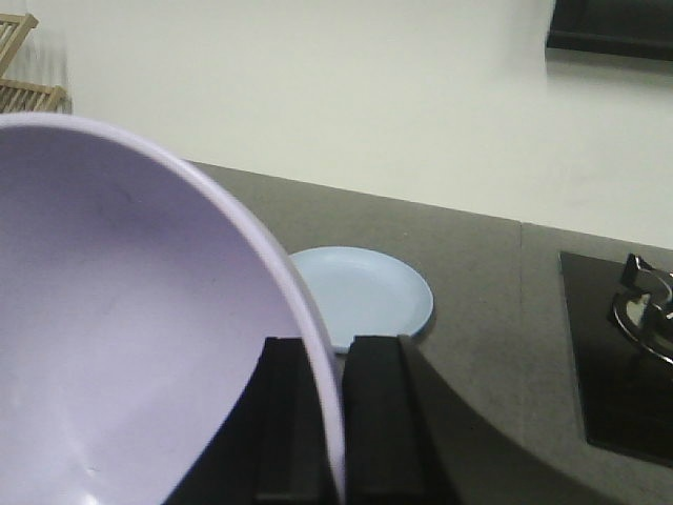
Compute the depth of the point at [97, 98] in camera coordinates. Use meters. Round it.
1.11 m or so.
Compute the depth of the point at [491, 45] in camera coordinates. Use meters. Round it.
0.84 m or so.
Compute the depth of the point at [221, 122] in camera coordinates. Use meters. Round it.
1.05 m or so.
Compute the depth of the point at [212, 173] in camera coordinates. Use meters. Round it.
1.03 m or so.
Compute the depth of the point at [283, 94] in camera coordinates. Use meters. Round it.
0.98 m or so.
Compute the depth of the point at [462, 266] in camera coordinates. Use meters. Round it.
0.78 m or so.
